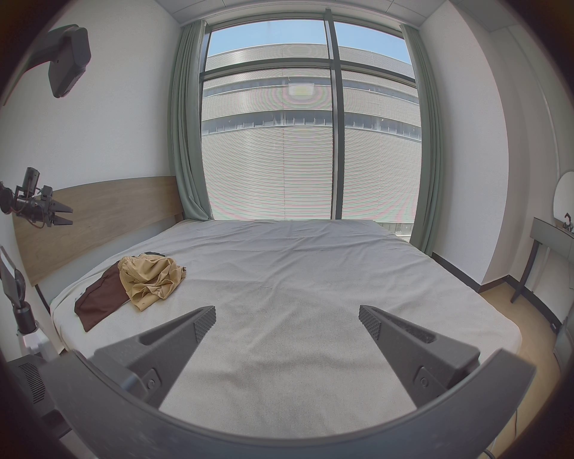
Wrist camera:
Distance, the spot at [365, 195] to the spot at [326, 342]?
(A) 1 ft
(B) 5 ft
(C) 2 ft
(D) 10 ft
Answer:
B
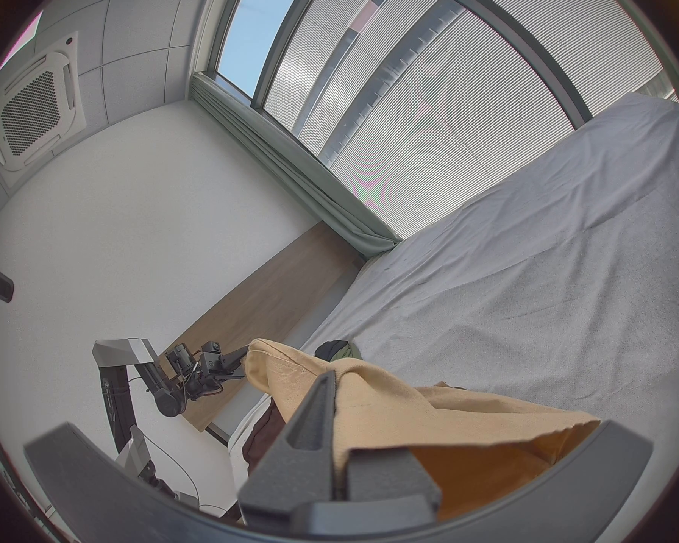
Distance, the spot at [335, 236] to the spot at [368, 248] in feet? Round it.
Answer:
1 ft.
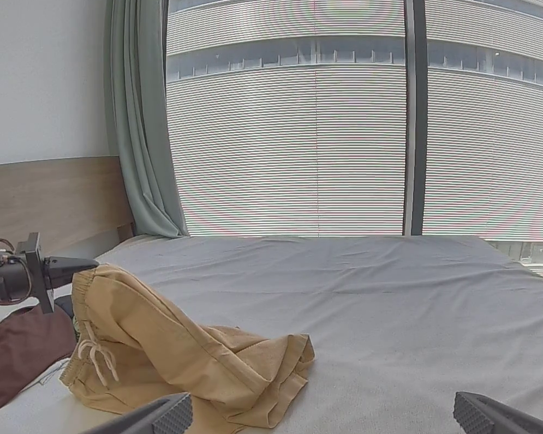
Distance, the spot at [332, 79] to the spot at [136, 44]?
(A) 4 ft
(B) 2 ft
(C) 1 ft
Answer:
A
